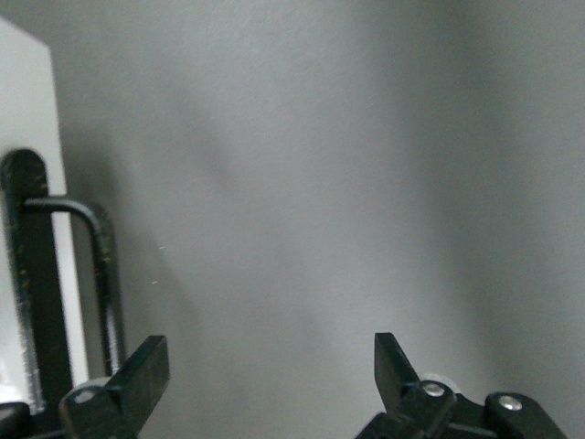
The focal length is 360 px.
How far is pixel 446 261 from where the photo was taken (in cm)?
33.6

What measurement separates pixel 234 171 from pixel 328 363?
0.202 m

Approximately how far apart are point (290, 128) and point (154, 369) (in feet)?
0.726

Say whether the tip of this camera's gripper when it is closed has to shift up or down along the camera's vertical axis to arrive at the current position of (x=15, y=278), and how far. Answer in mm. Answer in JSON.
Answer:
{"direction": "up", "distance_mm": 39}

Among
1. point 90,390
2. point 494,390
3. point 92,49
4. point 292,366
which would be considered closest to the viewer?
point 90,390

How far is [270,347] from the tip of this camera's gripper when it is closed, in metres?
0.178

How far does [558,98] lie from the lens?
1.049 feet

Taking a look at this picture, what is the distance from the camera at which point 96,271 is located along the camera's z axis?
0.556ft

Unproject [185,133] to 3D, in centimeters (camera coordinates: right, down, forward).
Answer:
(-9.2, -7.4, 29.4)

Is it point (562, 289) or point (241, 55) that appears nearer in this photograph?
point (241, 55)

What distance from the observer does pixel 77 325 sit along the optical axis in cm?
19.3

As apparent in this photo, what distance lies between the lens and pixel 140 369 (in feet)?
0.405

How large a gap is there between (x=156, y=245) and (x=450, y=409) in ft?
0.878

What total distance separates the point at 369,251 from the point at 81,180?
0.839ft

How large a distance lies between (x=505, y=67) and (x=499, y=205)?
4.84 inches

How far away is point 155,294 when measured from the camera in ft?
1.030

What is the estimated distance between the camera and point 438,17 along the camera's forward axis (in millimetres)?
298

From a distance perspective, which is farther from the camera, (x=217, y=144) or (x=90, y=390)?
(x=217, y=144)

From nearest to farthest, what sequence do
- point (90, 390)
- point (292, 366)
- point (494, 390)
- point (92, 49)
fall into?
1. point (90, 390)
2. point (92, 49)
3. point (292, 366)
4. point (494, 390)

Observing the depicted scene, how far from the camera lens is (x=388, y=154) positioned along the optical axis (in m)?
0.314

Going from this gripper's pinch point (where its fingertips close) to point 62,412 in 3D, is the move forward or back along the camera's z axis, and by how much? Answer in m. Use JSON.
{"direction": "back", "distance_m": 0.066}

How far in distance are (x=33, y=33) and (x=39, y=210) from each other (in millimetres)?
202

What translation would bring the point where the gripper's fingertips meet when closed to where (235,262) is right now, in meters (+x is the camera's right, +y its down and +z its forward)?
(-0.043, -0.027, 0.152)

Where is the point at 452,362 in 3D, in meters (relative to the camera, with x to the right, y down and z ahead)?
(0.159, 0.140, 0.354)

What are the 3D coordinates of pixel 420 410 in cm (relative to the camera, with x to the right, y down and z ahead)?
(3.4, 5.1, 9.5)

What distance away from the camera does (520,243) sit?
34.0cm

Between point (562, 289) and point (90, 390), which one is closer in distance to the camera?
point (90, 390)
